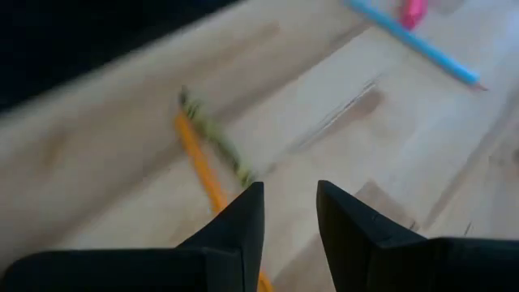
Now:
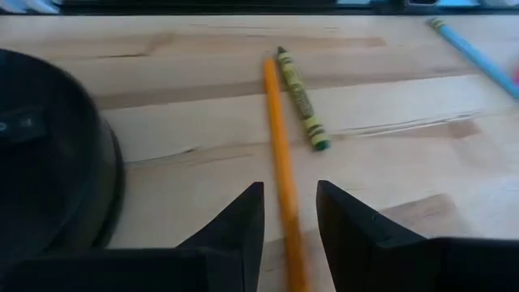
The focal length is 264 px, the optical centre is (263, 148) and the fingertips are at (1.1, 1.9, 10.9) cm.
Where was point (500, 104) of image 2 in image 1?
[396, 56]
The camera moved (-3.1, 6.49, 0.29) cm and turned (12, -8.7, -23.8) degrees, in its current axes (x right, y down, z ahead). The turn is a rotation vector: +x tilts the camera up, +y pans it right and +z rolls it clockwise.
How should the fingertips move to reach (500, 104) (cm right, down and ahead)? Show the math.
Same point in image 1: (396, 56)
Lens distortion: small
Corrected for the turn = (396, 56) rotated by (-12, 8.7, 23.8) degrees = (462, 180)
Shift in y = 180 - 104 = 76 px
Pixels from centre = 180 - 148 = 32 px
Depth = (focal length × move down - pixels from centre × move ahead) / shift = (264 × 6.49 - 32 × 0.29) / 76 = (1713.36 - 9.28) / 76 = 1704.08 / 76 = 22.4 cm
Right of the camera ≈ 20.3 cm
Down from the camera ≈ -3.8 cm
From the fingertips = (right, down, depth) - fingertips = (20.3, -3.8, 22.4) - (1.1, 1.9, 10.9) = (19.2, -5.7, 11.5) cm
Is that point where the fingertips would close? no
